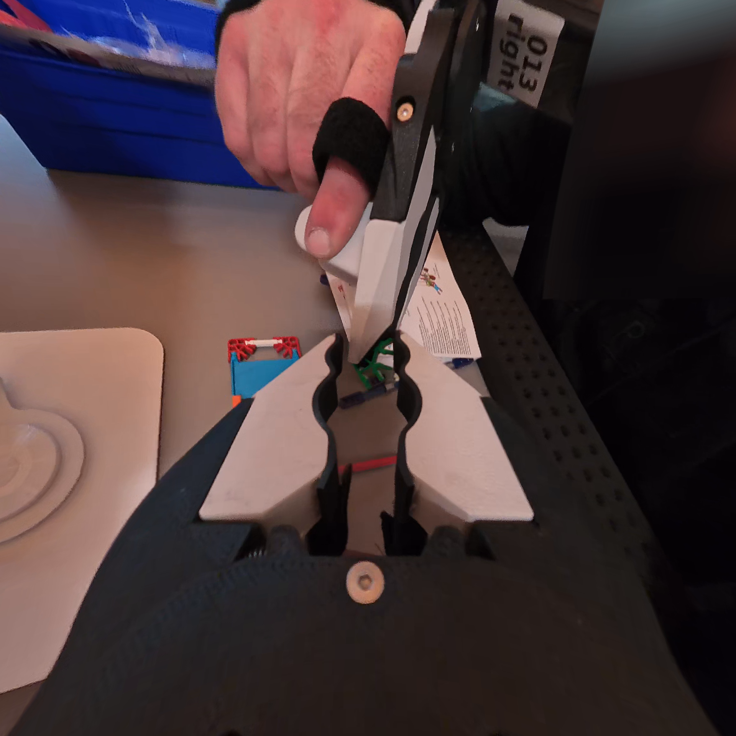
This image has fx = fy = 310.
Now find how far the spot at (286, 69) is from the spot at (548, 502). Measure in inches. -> 7.3 in
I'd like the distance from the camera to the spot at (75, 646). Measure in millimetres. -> 46 mm
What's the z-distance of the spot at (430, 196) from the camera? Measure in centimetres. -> 15.9 cm
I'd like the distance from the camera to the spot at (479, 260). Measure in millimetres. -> 413 mm
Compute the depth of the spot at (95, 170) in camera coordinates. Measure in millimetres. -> 342 mm
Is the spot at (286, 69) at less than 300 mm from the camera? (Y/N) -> Y
